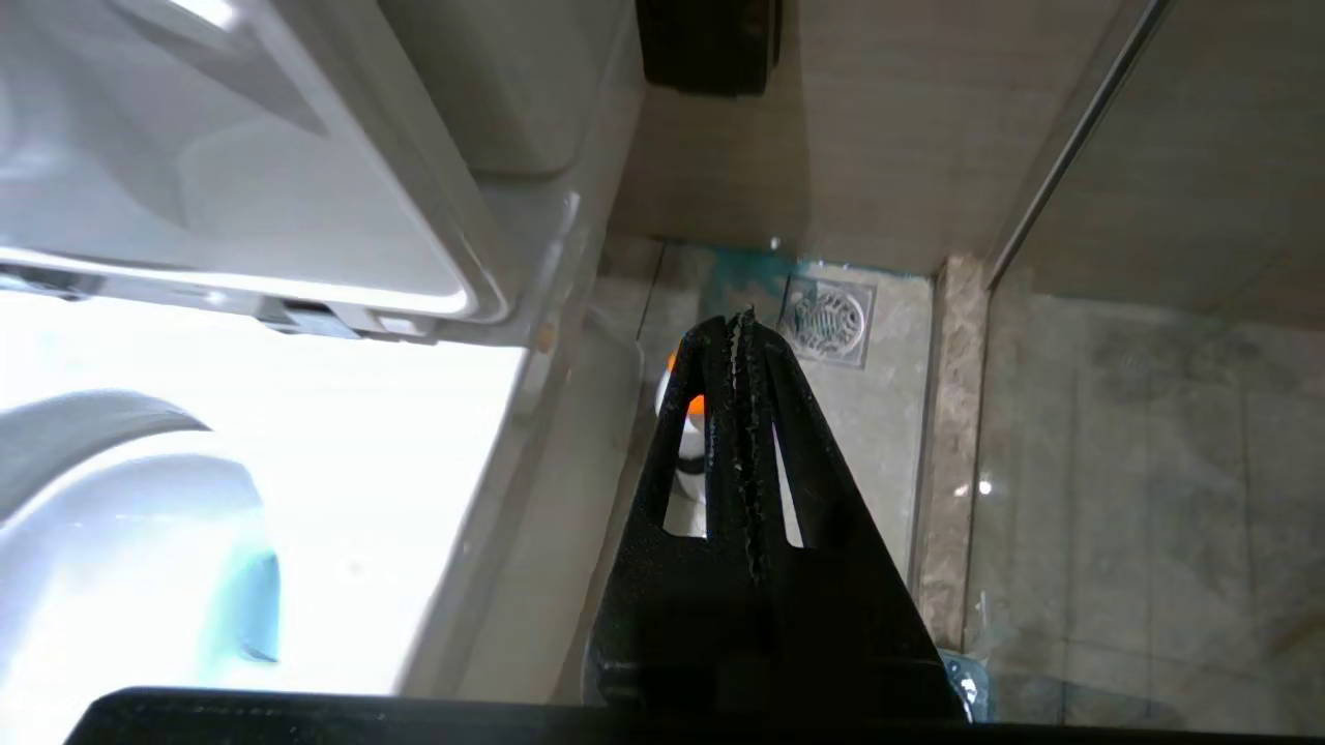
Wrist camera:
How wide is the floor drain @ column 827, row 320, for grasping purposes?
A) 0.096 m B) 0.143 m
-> A)
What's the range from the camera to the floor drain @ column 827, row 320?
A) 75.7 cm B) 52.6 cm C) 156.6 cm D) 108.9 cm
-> A)
